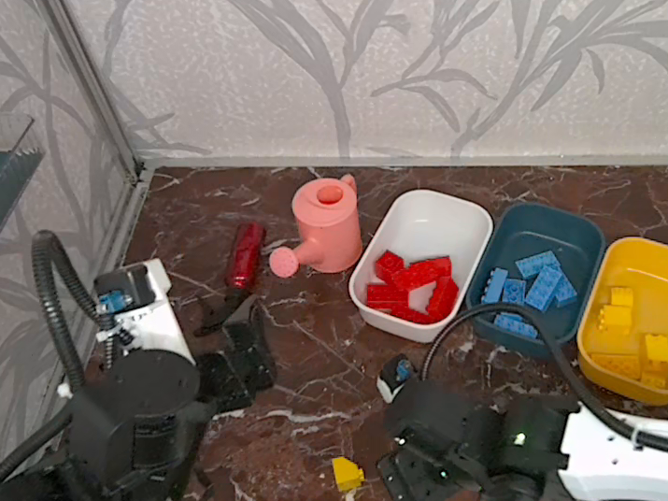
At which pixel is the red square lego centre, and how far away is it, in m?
(389, 266), 1.040 m
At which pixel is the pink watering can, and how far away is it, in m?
(326, 208), 1.012 m
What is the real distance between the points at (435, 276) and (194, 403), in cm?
62.1
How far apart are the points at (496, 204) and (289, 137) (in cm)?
39.1
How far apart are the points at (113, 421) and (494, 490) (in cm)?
30.3
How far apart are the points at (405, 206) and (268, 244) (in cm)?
23.4
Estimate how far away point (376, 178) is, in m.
1.211
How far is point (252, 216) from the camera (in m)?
1.157
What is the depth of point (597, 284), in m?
0.990
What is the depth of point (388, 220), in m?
1.069
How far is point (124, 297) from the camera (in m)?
0.502
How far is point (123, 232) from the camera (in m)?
1.165
